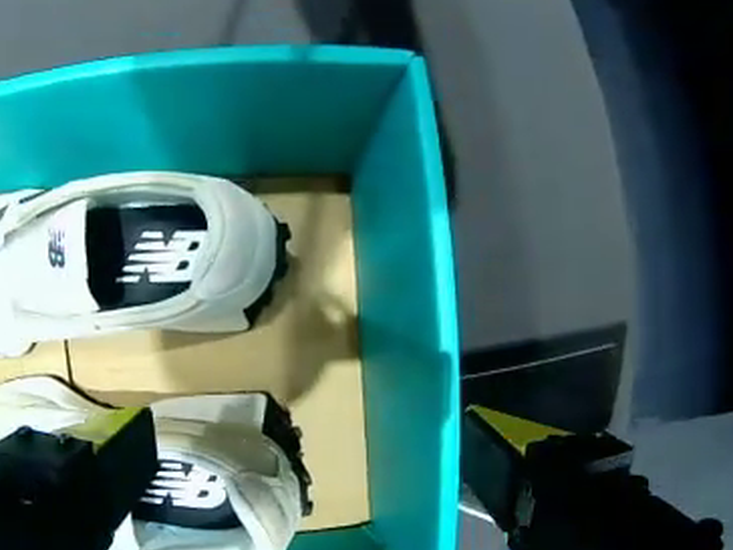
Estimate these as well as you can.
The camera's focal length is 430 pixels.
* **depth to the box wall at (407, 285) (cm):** 19.9
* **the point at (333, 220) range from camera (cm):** 29.2
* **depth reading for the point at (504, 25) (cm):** 34.6
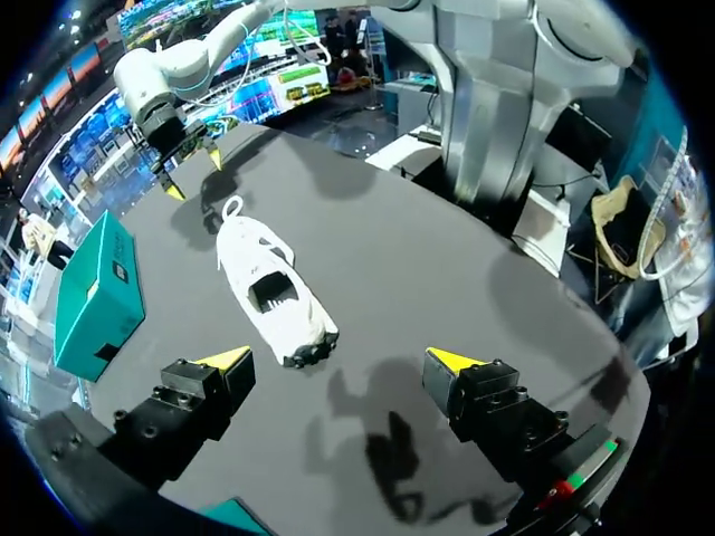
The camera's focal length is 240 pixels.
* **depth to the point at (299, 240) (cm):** 41.2
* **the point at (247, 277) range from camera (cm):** 26.3
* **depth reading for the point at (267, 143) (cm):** 64.5
